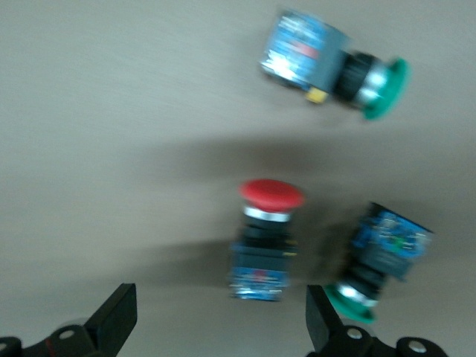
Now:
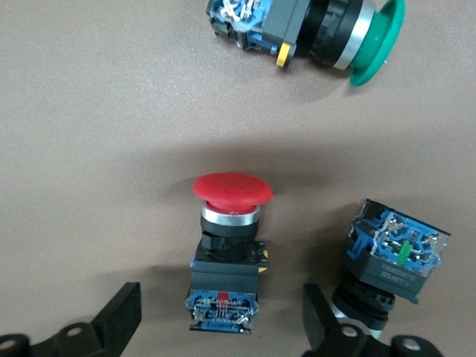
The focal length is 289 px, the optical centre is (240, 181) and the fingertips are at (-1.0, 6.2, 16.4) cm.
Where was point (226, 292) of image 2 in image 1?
[262, 269]
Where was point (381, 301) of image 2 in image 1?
[378, 279]
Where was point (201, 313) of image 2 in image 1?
[240, 285]
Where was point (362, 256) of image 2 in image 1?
[364, 244]
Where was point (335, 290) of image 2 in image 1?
[342, 269]
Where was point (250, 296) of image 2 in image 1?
[282, 273]
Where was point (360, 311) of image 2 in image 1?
[360, 285]
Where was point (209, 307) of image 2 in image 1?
[247, 280]
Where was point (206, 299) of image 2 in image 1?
[245, 274]
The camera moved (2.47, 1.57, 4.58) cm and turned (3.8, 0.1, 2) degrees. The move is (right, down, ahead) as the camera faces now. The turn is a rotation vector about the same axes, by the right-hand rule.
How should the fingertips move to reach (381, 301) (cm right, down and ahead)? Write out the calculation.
Match in image 1: (378, 279)
Lens distortion: small
Without the rotation = (378, 279) rotated by (-3.8, -0.1, -2) degrees = (385, 296)
Shift in y = 296 - 301 = -5 px, too small to triangulate
Depth: about 14.5 cm
Right of the camera = (x - centre x) * depth / focal length = (381 - 240) * 14.5 / 289 = 7.1 cm
Down from the camera = (y - centre y) * depth / focal length = (301 - 181) * 14.5 / 289 = 6.0 cm
From the fingertips = (right, down, depth) - fingertips = (7.1, 6.0, 14.5) - (-1.0, 6.2, 16.4) = (8.1, -0.2, -1.9) cm
Between the fingers? no
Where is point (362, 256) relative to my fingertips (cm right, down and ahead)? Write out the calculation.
Match in image 1: (364, 244)
Lens distortion: small
Without the rotation = (364, 244) rotated by (-3.8, -0.1, -2) degrees = (368, 260)
Shift in x = 368 - 362 = 6 px, too small to triangulate
Depth: about 14.6 cm
Right of the camera = (x - centre x) * depth / focal length = (362 - 240) * 14.6 / 289 = 6.2 cm
Down from the camera = (y - centre y) * depth / focal length = (256 - 181) * 14.6 / 289 = 3.8 cm
From the fingertips = (right, down, depth) - fingertips = (6.2, 3.8, 14.6) - (-1.0, 6.2, 16.4) = (7.2, -2.4, -1.8) cm
Between the fingers? no
